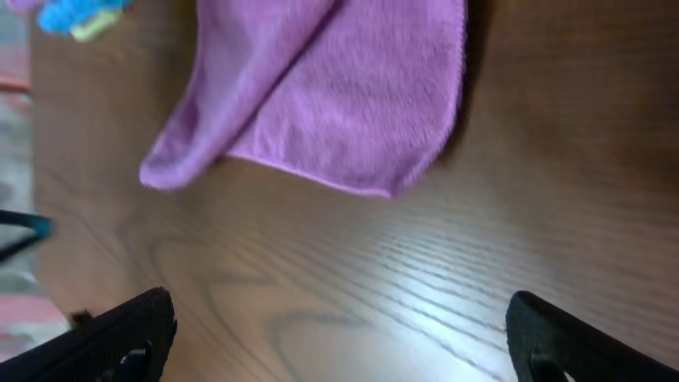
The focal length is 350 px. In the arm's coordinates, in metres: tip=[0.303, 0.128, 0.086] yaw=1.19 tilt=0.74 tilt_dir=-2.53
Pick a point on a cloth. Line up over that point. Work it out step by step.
Cloth: pixel (340, 96)
Spot straight below the gripper: (457, 250)
Error right in the image: about -0.068 m
Error up in the image: about 0.085 m
Image right, in the arm's axes = (cos(yaw), sin(yaw)) = (cos(1.19), sin(1.19)) = (0.372, 0.928)
Image up, in the arm's axes = (-sin(yaw), cos(yaw)) = (-0.928, 0.372)
Move = error right * image right + error up * image up = -0.068 * (0.372, 0.928) + 0.085 * (-0.928, 0.372) = (-0.104, -0.031) m
New position = tip + move = (0.303, 0.128) + (-0.104, -0.031) = (0.199, 0.097) m
Length of the move = sqrt((-0.104)^2 + (-0.031)^2) = 0.109 m
Lined up before the move (within 0.02 m)? 0.109 >= 0.02, so no
